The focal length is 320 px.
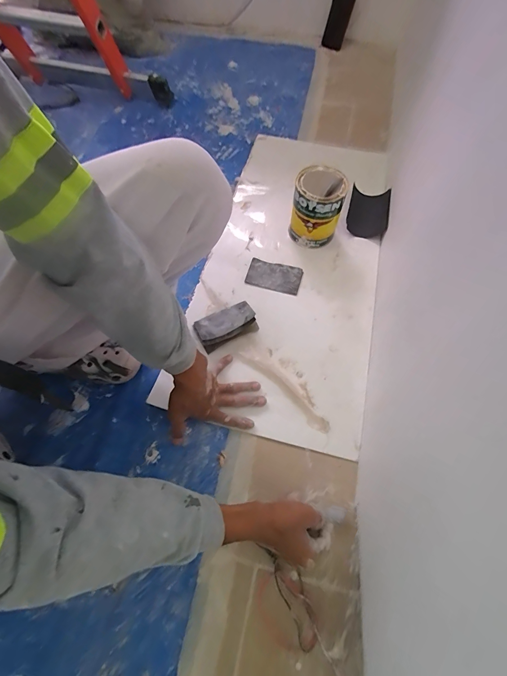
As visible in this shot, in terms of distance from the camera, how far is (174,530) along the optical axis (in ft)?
1.124

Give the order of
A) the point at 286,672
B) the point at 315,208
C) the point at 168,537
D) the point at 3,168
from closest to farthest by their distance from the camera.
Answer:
the point at 3,168
the point at 168,537
the point at 286,672
the point at 315,208

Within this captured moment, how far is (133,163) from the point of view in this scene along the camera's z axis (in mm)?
325

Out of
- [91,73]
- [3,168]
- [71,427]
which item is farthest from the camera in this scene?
[91,73]

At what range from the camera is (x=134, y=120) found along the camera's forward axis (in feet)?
3.222

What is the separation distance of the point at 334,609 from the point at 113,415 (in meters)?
0.450

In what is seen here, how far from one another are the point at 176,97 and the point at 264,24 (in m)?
0.590

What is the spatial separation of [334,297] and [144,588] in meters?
0.598

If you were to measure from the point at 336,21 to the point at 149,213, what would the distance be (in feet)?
4.537

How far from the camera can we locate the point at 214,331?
0.603 meters

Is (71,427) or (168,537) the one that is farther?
(71,427)

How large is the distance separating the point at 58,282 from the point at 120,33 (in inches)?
48.32

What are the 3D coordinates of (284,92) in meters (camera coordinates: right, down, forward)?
(0.102, -0.812, 1.054)

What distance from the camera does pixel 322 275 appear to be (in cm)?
71.2

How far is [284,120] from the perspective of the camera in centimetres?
99.9

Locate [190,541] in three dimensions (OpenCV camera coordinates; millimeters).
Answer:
(-69, 222, 348)

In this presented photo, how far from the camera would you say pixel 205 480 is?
51.1cm

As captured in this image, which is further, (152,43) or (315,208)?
(152,43)

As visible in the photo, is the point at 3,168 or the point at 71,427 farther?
the point at 71,427

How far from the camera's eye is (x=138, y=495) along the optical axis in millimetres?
356

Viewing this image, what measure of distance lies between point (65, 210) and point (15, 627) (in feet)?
1.821

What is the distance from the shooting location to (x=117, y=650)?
425mm

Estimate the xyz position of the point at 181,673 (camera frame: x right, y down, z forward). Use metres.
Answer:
(-0.094, 0.435, 0.414)
